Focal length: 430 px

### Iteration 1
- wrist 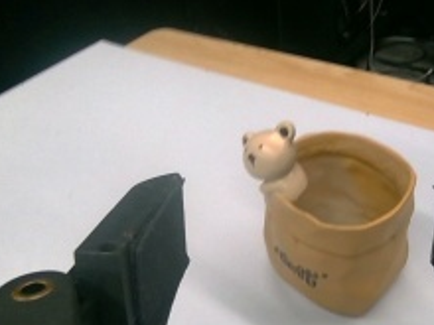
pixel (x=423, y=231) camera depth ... 0.26 meters
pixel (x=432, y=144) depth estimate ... 0.33 meters

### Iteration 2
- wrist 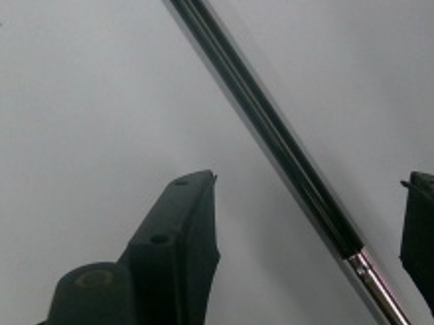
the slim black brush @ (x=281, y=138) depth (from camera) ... 0.12 meters
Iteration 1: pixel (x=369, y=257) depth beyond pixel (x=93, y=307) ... 0.13 meters
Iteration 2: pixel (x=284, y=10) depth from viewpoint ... 0.12 meters
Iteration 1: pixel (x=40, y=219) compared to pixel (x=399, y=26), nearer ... Pixel (x=40, y=219)
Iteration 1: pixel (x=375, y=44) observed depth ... 1.86 meters
